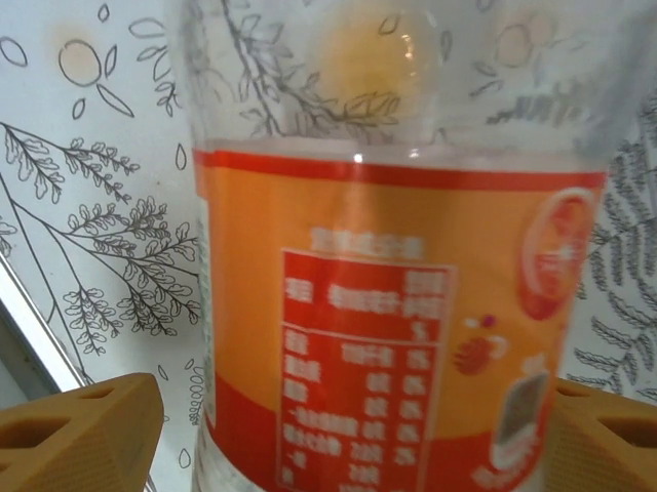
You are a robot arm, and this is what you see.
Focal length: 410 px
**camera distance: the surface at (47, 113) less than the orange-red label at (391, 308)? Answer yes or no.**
no

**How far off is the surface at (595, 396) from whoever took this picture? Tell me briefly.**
Estimated at 7.7 cm.

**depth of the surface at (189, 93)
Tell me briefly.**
Its depth is about 8.9 cm.

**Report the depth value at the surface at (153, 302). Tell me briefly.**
10.4 cm.

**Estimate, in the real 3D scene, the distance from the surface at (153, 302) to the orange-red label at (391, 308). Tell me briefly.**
Best guess: 7.5 cm.

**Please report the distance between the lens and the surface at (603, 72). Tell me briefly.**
Its depth is about 8.8 cm.

